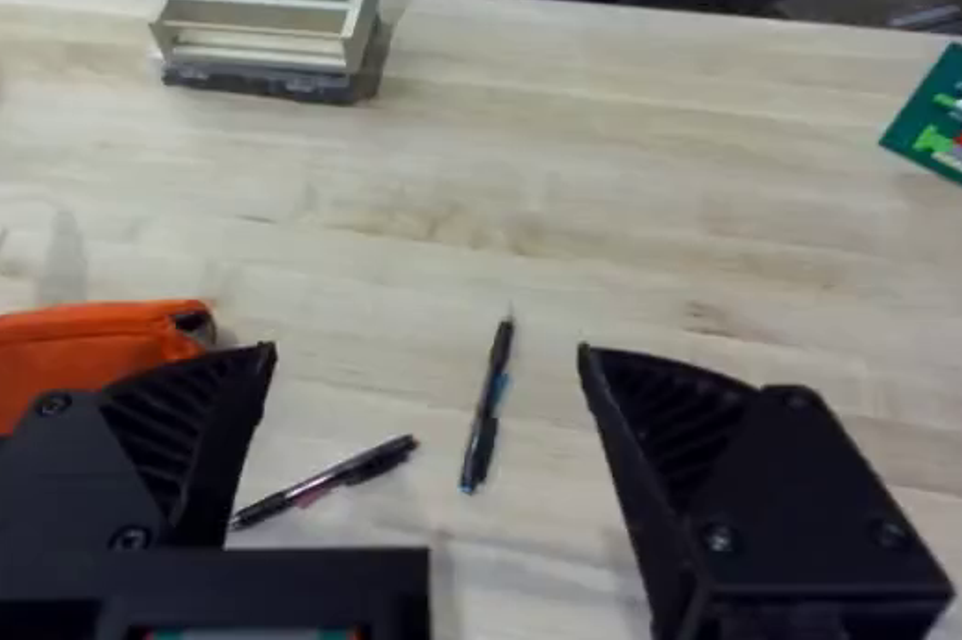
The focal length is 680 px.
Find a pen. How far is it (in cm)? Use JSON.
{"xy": [483, 428], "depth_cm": 47.0}
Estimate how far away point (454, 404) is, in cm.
48.7
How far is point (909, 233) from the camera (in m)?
0.537
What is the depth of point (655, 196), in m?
0.567
